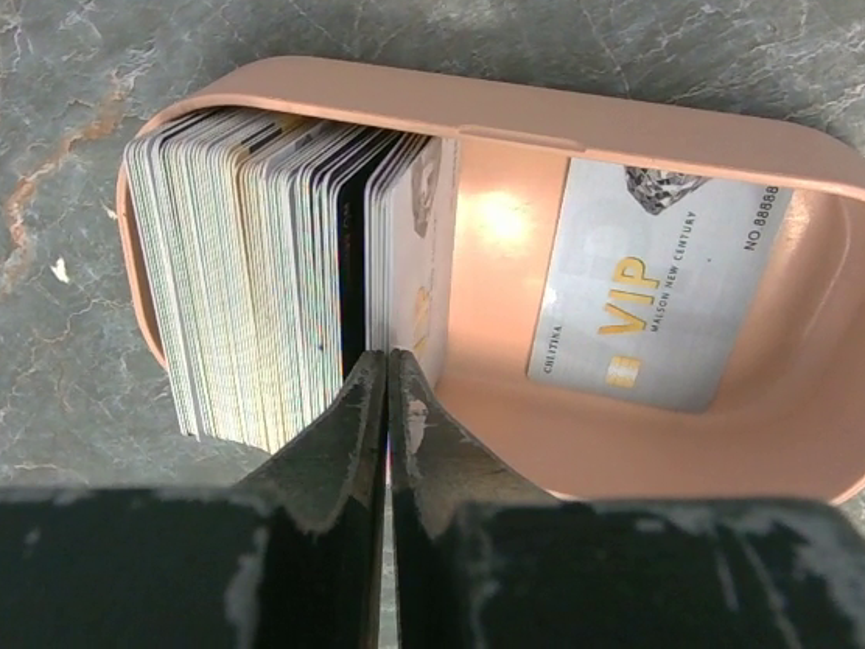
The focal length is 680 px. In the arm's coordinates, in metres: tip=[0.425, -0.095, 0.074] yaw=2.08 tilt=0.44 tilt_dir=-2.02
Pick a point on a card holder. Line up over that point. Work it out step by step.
Card holder: pixel (853, 330)
Spot straight below the gripper: (408, 311)
Offset right in the image: about 0.109 m
Offset up in the image: about -0.005 m
Image right, in the arm's axes = (cos(yaw), sin(yaw)) = (cos(2.08), sin(2.08)) = (-0.487, 0.873)
Image up, in the arm's axes = (-sin(yaw), cos(yaw)) = (-0.873, -0.487)
Move = offset right * image right + offset up * image up = 0.109 * (-0.487, 0.873) + (-0.005) * (-0.873, -0.487) = (-0.049, 0.098) m
New position = tip + move = (0.425, -0.095) + (-0.049, 0.098) = (0.376, 0.003) m
Length of the move = sqrt((-0.049)^2 + 0.098^2) = 0.110 m
Already lined up (within 0.02 m)? 0.110 >= 0.02, so no
